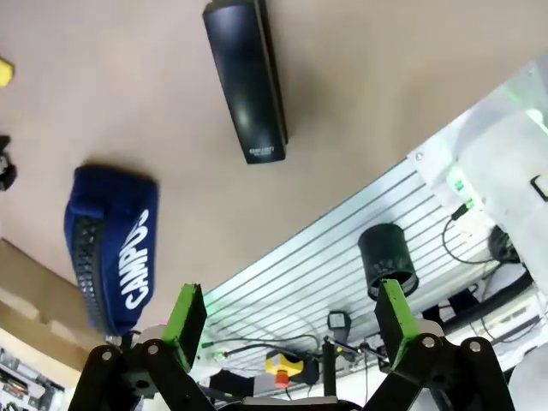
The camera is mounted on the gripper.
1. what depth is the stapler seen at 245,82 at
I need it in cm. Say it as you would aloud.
Sixteen centimetres
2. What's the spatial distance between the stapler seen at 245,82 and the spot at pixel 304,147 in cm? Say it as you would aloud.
Nine centimetres
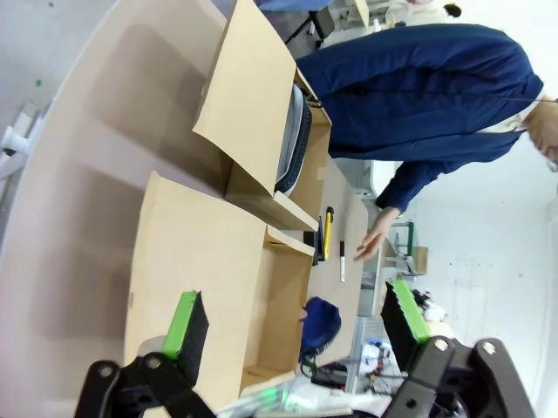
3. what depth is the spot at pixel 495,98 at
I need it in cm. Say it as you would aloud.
Fifty-eight centimetres
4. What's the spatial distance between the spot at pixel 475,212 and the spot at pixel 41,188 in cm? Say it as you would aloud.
Three hundred ninety-nine centimetres
